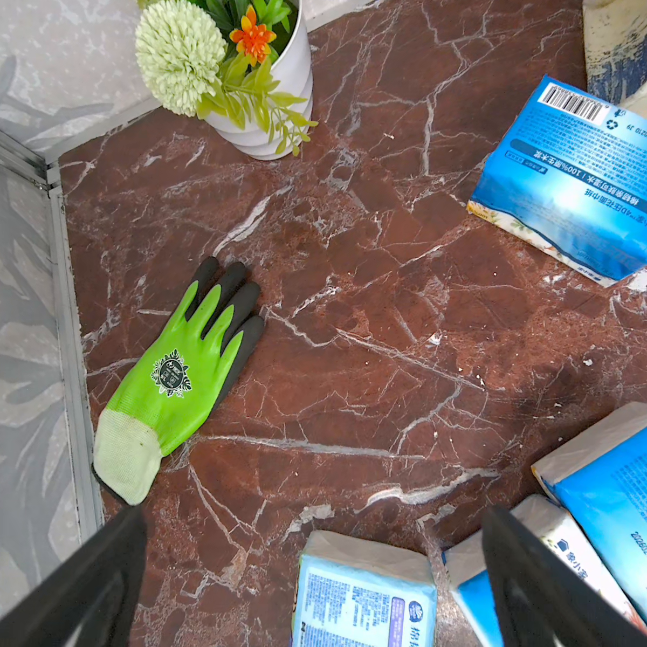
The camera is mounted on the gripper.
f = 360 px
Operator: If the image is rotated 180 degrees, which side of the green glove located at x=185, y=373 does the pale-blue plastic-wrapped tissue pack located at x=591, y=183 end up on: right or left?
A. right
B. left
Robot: B
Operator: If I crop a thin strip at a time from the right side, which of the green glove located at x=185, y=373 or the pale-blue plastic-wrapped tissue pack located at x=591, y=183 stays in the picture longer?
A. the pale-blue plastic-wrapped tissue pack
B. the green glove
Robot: B
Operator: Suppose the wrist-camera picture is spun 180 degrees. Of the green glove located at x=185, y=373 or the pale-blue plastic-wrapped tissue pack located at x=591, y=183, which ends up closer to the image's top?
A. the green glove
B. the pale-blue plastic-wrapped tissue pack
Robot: A
